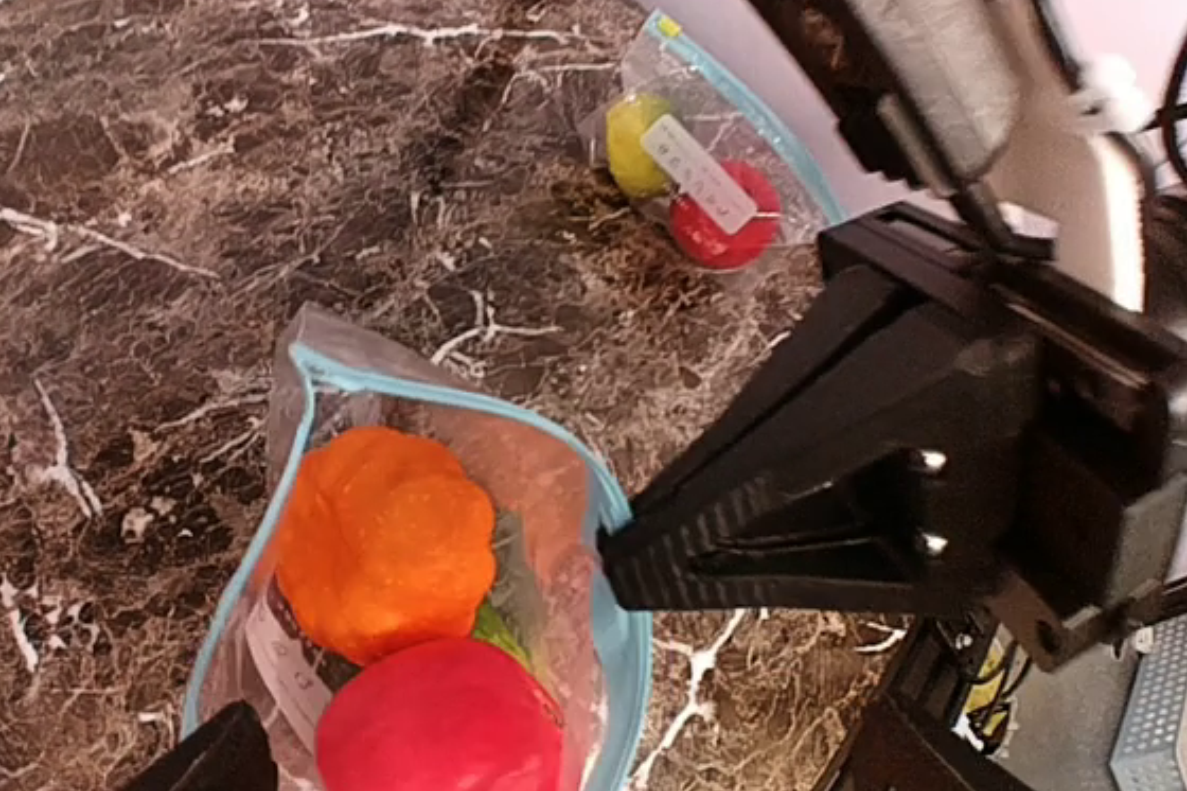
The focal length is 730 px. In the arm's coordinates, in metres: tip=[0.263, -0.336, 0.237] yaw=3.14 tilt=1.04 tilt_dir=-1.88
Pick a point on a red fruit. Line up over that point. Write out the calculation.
Red fruit: at (437, 745)
Where the gripper would land: (393, 749)
Error right in the image: about 0.010 m
Error up in the image: about 0.002 m
Image right, in the arm's axes = (cos(yaw), sin(yaw)) = (cos(3.14), sin(3.14)) = (-1.000, 0.002)
Image up, in the arm's axes = (-sin(yaw), cos(yaw)) = (-0.002, -1.000)
Move = error right * image right + error up * image up = 0.010 * (-1.000, 0.002) + 0.002 * (-0.002, -1.000) = (-0.010, -0.002) m
Goal = tip + move = (0.263, -0.336) + (-0.010, -0.002) = (0.253, -0.338) m
Length of the move = sqrt((-0.010)^2 + (-0.002)^2) = 0.010 m
Already lined up (within 0.02 m)? 0.010 < 0.02, so yes
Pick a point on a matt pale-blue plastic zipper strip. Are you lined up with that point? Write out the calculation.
Matt pale-blue plastic zipper strip: at (787, 145)
Where the gripper would land: (393, 749)
Error right in the image: about 0.221 m
Error up in the image: about 0.340 m
Image right, in the arm's axes = (cos(yaw), sin(yaw)) = (cos(3.14), sin(3.14)) = (-1.000, 0.002)
Image up, in the arm's axes = (-sin(yaw), cos(yaw)) = (-0.002, -1.000)
Move = error right * image right + error up * image up = 0.221 * (-1.000, 0.002) + 0.340 * (-0.002, -1.000) = (-0.222, -0.340) m
Goal = tip + move = (0.263, -0.336) + (-0.222, -0.340) = (0.041, -0.676) m
Length of the move = sqrt((-0.222)^2 + (-0.340)^2) = 0.406 m
Lined up (within 0.02 m)? 0.406 >= 0.02, so no
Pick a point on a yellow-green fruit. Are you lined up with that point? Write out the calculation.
Yellow-green fruit: at (632, 115)
Where the gripper would land: (393, 749)
Error right in the image: about 0.138 m
Error up in the image: about 0.375 m
Image right, in the arm's axes = (cos(yaw), sin(yaw)) = (cos(3.14), sin(3.14)) = (-1.000, 0.002)
Image up, in the arm's axes = (-sin(yaw), cos(yaw)) = (-0.002, -1.000)
Move = error right * image right + error up * image up = 0.138 * (-1.000, 0.002) + 0.375 * (-0.002, -1.000) = (-0.139, -0.375) m
Goal = tip + move = (0.263, -0.336) + (-0.139, -0.375) = (0.124, -0.711) m
Length of the move = sqrt((-0.139)^2 + (-0.375)^2) = 0.400 m
Lined up (within 0.02 m)? 0.400 >= 0.02, so no
